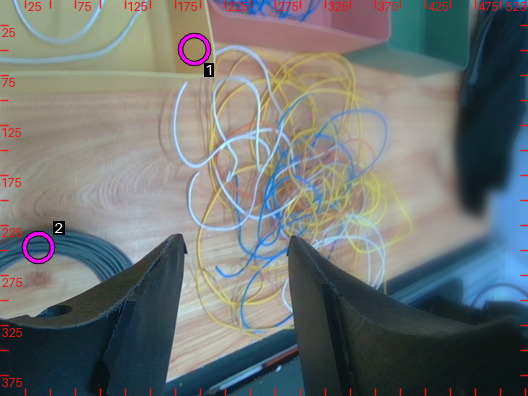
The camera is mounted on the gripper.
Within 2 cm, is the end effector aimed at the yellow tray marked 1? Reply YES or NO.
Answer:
NO.
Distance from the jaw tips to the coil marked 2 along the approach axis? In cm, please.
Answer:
Roughly 4.3 cm.
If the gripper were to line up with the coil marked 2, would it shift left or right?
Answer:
Left.
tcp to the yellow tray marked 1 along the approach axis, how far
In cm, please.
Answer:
Roughly 16.3 cm.
